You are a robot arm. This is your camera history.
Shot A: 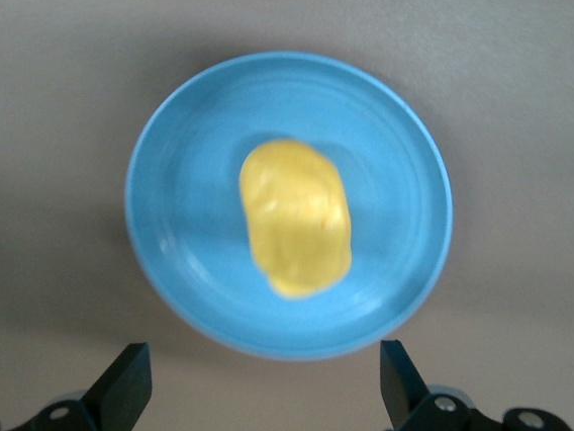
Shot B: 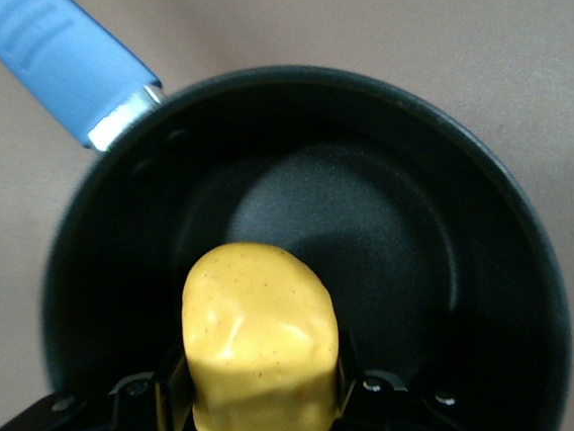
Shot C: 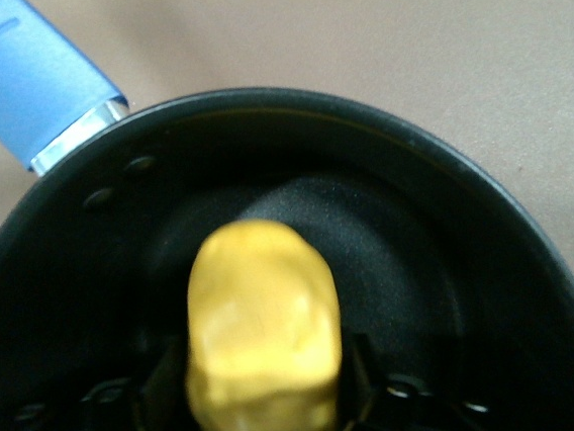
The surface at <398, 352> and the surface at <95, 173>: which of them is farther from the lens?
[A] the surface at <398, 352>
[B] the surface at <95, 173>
A
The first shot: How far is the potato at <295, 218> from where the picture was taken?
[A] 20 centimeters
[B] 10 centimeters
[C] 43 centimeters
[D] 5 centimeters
A
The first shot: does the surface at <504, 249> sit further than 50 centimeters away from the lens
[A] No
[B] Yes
A
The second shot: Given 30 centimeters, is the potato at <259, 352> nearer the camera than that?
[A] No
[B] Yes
B
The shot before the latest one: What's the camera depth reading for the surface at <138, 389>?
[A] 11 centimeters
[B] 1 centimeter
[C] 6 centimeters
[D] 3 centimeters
A
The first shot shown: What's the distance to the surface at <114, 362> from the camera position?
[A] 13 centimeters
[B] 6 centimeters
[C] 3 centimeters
A
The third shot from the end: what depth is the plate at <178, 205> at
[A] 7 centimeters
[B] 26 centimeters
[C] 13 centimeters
B
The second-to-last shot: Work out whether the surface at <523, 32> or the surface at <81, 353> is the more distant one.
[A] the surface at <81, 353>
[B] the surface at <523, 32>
B
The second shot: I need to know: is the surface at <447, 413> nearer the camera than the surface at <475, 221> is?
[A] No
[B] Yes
B
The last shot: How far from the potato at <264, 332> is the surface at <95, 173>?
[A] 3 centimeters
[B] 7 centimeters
B
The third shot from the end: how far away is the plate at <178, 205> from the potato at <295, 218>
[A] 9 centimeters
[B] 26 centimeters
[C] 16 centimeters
A
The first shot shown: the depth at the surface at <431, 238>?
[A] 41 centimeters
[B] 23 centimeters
B
